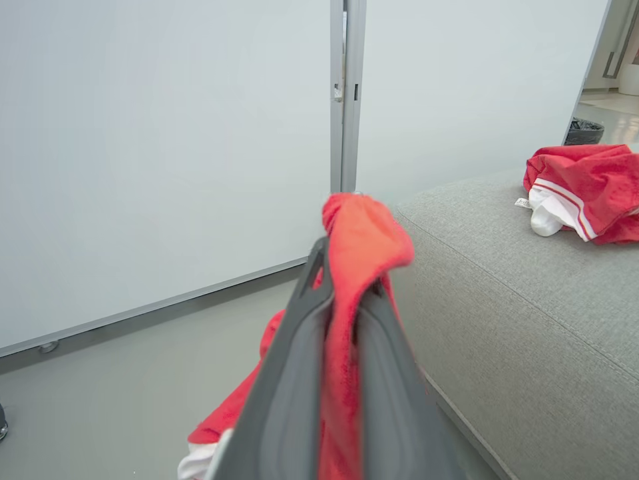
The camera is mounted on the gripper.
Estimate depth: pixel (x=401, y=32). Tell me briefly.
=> From the viewpoint of this photo, pixel (x=401, y=32) is 69.0 centimetres away.
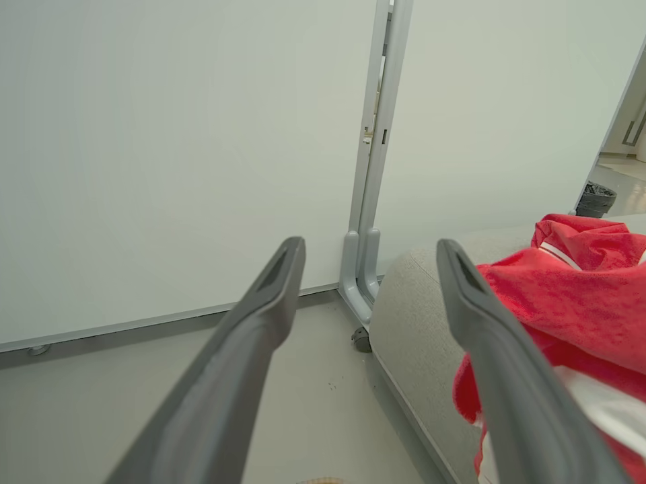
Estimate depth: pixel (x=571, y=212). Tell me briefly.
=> From the viewpoint of this photo, pixel (x=571, y=212) is 119.8 centimetres away.
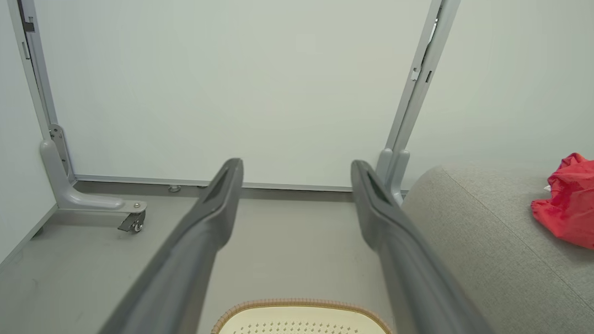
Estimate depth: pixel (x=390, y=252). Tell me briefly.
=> From the viewpoint of this photo, pixel (x=390, y=252) is 7.3 centimetres away.
